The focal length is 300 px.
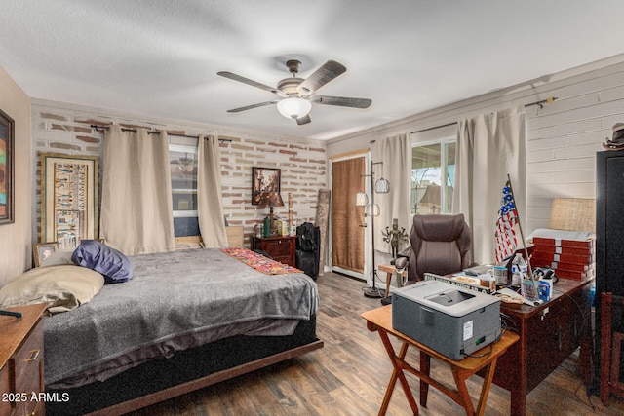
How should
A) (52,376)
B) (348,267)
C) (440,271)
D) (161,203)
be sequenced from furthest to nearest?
(348,267) → (161,203) → (440,271) → (52,376)

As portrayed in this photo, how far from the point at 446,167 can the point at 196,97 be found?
3097 millimetres

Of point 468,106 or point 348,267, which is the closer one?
point 468,106

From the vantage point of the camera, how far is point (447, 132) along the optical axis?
3.67 metres

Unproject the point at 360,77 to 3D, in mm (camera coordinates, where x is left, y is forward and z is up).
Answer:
(-443, 2729, 1199)

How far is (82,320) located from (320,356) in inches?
69.2

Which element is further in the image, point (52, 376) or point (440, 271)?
point (440, 271)

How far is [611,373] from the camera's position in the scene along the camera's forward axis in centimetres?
191

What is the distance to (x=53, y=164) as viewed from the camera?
3.37m

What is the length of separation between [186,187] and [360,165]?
8.90ft

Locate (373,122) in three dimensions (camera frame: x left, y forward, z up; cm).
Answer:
(-90, 434, 125)

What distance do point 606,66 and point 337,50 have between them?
87.7 inches

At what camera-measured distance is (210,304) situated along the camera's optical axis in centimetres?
200

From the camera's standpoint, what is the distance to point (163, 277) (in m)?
2.45

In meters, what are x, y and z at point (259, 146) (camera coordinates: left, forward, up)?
(0.86, 4.91, 1.01)

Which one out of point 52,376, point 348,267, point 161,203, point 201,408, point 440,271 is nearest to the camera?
point 52,376

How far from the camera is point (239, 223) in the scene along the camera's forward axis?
475 centimetres

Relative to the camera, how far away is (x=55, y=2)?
1664mm

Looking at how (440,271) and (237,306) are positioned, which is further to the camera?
(440,271)

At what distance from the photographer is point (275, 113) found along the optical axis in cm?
383

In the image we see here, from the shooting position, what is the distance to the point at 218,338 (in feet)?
6.69

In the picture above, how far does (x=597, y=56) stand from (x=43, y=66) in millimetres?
4490

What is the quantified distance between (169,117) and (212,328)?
313 cm
